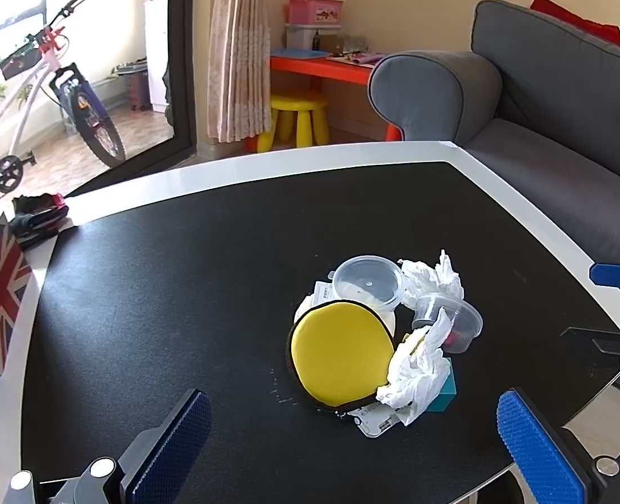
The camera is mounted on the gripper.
The distance from the camera to the black worktop seen at <154, 311> comes out to 30.0cm.
Looking at the spot at pixel <113, 106> and the yellow disc seen at <336, 353>, what sits nearer the lens is the yellow disc seen at <336, 353>.
As far as I can tell, the crumpled tissue seen at <416, 373> is 19.7cm from the camera.
The camera is separated from the spot at pixel <455, 259> by 36.4cm.
The image puts the spot at pixel <202, 306> at a depth of 30.6cm.
The spot at pixel <583, 384> lies at roughly 23.4cm from the camera.
In the depth comparison of the spot at pixel <545, 439> and the spot at pixel <272, 311>, the closer one is the spot at pixel <545, 439>.
